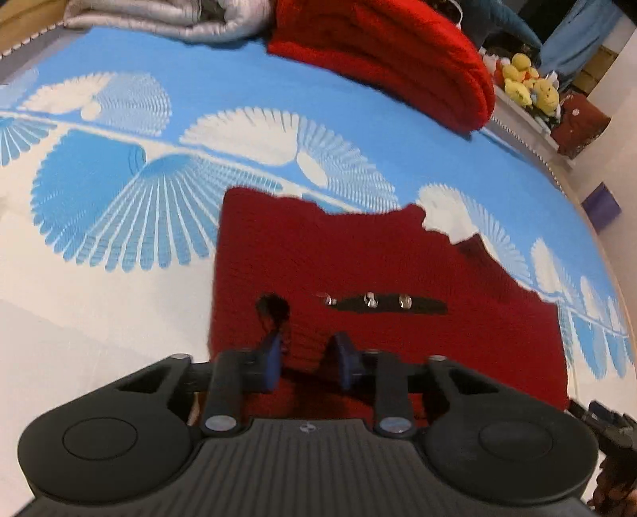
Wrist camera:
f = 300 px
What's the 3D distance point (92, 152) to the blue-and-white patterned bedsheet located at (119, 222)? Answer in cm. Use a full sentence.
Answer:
The Euclidean distance from point (92, 152) to the blue-and-white patterned bedsheet located at (119, 222) measures 11.1 centimetres.
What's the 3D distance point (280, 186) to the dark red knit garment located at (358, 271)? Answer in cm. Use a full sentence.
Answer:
The Euclidean distance from point (280, 186) to the dark red knit garment located at (358, 271) measures 12.3 centimetres.
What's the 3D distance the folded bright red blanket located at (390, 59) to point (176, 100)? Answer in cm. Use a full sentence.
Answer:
The Euclidean distance from the folded bright red blanket located at (390, 59) to point (176, 100) measures 45.0 centimetres.
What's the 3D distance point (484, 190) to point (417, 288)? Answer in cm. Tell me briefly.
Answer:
The Euclidean distance from point (484, 190) to point (417, 288) measures 40.3 centimetres.
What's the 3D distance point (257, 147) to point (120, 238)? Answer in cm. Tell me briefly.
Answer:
The Euclidean distance from point (257, 147) to point (120, 238) measures 18.8 centimetres.
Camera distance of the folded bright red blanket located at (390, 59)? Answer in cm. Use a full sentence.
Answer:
Along the camera's viewing axis, the folded bright red blanket located at (390, 59) is 50.6 centimetres out.
